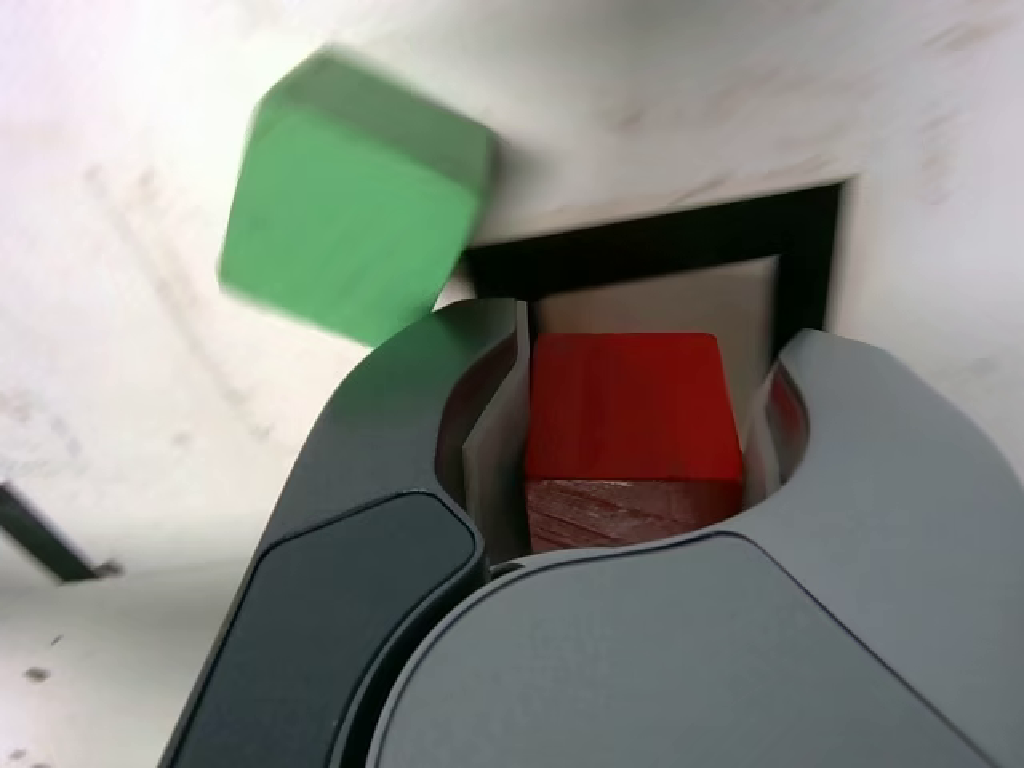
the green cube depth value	10.8 cm
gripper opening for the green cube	3.9 cm
